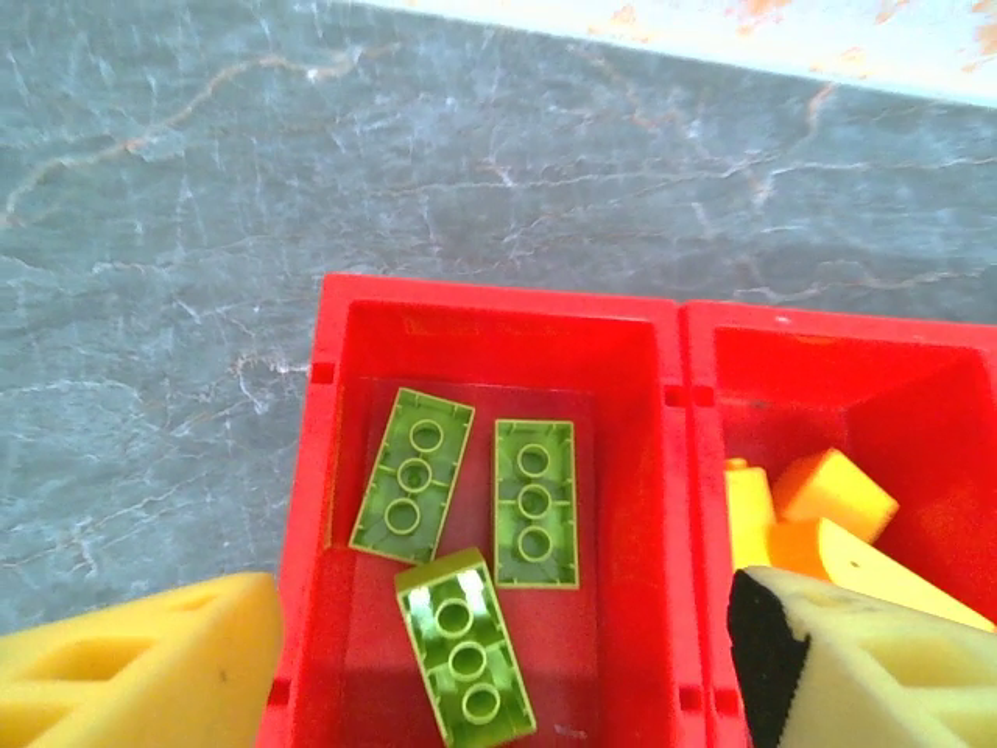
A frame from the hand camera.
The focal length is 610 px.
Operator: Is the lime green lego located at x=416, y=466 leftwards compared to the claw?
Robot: Yes.
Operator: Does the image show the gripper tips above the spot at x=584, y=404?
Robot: No.
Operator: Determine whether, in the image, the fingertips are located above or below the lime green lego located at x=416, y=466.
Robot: In the image, the fingertips are below the lime green lego located at x=416, y=466.
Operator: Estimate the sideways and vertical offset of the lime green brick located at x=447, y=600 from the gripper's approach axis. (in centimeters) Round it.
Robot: Move 2 centimeters left and 9 centimeters down.
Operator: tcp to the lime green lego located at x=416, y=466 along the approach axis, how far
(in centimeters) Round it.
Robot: 13 centimeters.
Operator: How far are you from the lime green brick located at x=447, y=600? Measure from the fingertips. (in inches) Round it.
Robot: Estimated at 5 inches.
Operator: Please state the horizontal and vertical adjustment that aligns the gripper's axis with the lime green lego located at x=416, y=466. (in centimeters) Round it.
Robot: Move 3 centimeters left and 6 centimeters down.
